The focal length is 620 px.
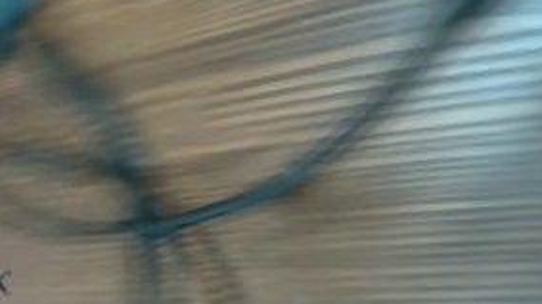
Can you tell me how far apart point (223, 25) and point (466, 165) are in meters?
0.083

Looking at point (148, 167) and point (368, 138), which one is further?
point (148, 167)

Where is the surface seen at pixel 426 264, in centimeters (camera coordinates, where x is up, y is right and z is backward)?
(-3.0, 4.1, -16.8)

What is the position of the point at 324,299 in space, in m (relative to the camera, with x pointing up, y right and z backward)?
(-0.041, 0.016, -0.183)

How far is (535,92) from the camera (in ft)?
0.493

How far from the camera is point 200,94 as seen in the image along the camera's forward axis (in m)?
0.195

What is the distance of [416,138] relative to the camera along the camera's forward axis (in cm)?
16.5

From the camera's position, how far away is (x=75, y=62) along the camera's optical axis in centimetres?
21.6

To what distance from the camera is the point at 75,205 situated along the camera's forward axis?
22.2 centimetres

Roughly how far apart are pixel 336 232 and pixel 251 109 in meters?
0.043

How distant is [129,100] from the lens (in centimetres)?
20.7

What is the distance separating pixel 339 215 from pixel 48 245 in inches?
4.40

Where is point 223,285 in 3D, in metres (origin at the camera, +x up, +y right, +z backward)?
(-0.040, -0.014, -0.198)

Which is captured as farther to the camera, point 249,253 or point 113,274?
point 113,274

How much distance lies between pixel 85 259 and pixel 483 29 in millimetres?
152

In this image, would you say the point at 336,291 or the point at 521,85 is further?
the point at 336,291

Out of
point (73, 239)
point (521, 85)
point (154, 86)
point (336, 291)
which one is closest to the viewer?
point (521, 85)

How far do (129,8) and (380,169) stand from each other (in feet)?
0.324

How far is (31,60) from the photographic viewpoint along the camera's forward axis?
8.89 inches

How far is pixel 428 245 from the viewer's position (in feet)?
0.548

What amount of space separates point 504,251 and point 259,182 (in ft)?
0.233

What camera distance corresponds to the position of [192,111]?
19.6 cm

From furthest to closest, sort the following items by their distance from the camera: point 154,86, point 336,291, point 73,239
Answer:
point 73,239, point 154,86, point 336,291
